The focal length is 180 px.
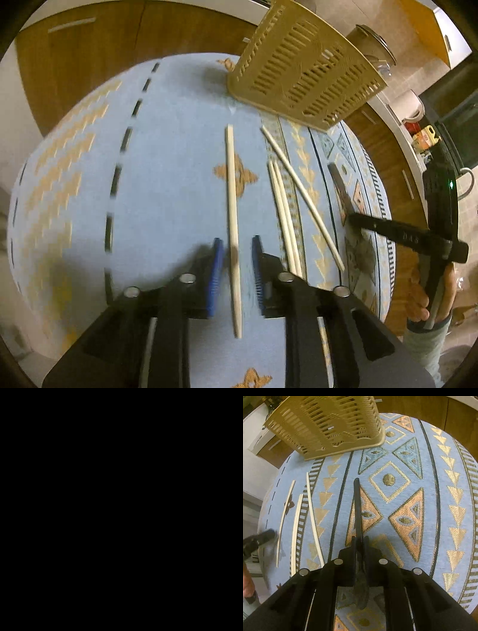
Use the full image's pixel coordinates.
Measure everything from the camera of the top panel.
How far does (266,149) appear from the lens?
0.196 m

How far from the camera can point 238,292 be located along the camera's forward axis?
0.424 feet

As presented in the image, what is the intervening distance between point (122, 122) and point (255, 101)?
158mm

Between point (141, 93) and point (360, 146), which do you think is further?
point (360, 146)

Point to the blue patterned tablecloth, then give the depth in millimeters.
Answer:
(164,179), 137 millimeters

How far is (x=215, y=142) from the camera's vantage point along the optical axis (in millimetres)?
170

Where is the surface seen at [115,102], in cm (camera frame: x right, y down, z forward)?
(-12.4, -9.6, 13.6)

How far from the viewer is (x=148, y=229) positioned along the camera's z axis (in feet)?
0.389

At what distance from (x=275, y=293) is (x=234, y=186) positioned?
10.6 cm

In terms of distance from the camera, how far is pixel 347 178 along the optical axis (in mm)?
259

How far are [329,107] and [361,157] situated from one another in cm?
17.4

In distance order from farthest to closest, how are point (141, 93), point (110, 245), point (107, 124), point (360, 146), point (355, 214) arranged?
point (360, 146) → point (355, 214) → point (141, 93) → point (107, 124) → point (110, 245)

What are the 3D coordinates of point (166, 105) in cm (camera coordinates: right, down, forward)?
(-7.4, -9.5, 16.1)

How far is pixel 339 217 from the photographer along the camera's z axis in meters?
0.214

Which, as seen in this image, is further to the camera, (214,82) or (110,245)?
(214,82)

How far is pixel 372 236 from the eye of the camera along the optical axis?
0.808 feet

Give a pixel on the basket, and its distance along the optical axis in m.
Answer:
(305, 80), 0.175 m

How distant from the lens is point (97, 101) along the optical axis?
0.417 feet

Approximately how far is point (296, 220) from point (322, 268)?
6.2 centimetres

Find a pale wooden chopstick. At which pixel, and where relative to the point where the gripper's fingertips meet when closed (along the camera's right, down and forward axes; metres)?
(232,194), offset (-0.006, -0.038, 0.027)
